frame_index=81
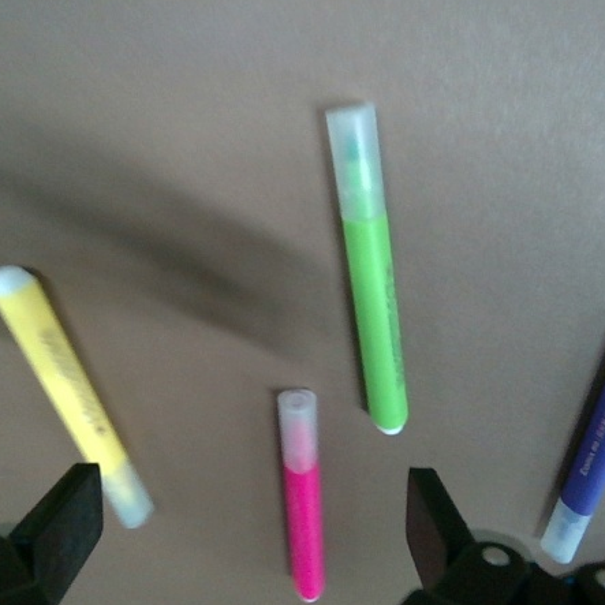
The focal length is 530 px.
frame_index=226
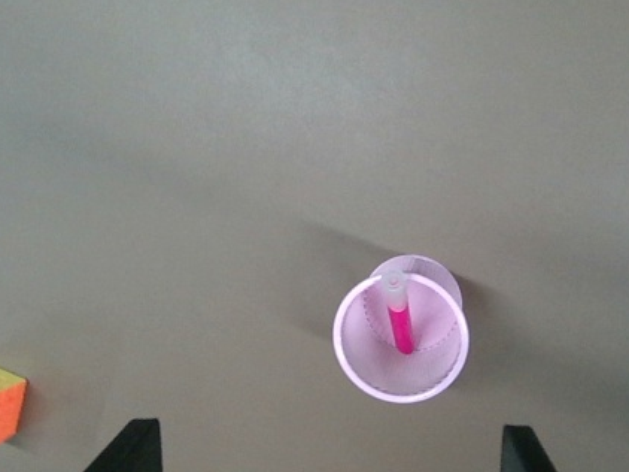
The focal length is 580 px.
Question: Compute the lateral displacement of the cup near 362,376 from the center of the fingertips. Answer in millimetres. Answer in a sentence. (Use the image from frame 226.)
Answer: The TCP must translate sideways to align with the cup near 362,376, by 6 mm right.

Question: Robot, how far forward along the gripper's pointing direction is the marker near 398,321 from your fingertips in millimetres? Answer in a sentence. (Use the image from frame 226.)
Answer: Projected onto the approach axis, the distance from the fingertips to the marker near 398,321 comes to 242 mm.

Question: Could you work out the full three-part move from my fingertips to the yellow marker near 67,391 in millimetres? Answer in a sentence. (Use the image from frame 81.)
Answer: Expressed in the hand's own frame, the displacement to the yellow marker near 67,391 is 76 mm left, 22 mm up and 44 mm forward.

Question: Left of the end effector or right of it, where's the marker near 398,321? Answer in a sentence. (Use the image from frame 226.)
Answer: Aligning the TCP with the marker near 398,321 requires a shift to the right.

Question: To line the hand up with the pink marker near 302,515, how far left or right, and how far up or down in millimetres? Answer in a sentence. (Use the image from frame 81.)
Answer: The sideways and vertical offset from the gripper's axis to the pink marker near 302,515 is 17 mm right and 45 mm down.

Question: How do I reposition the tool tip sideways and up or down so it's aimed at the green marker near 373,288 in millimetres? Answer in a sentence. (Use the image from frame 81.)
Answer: Lining the jaws up with the green marker near 373,288 requires a translation of 40 mm right and 64 mm up.

